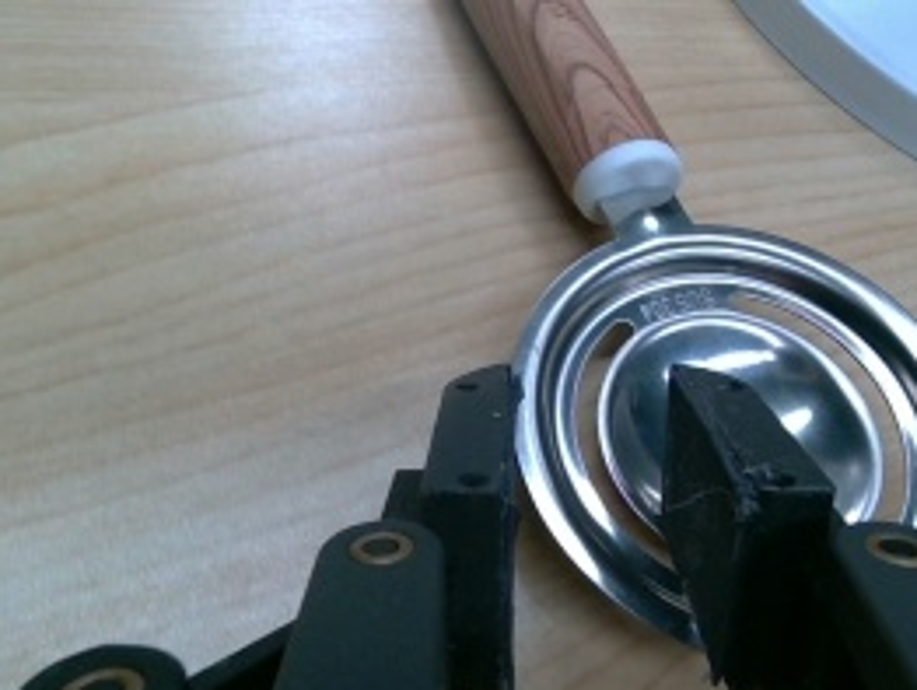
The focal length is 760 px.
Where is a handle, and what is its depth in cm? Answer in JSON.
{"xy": [600, 134], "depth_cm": 13.1}
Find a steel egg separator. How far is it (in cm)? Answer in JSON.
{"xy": [708, 295], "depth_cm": 12.3}
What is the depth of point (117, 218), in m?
0.119
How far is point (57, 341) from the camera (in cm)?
10.7
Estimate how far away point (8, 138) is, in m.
0.121
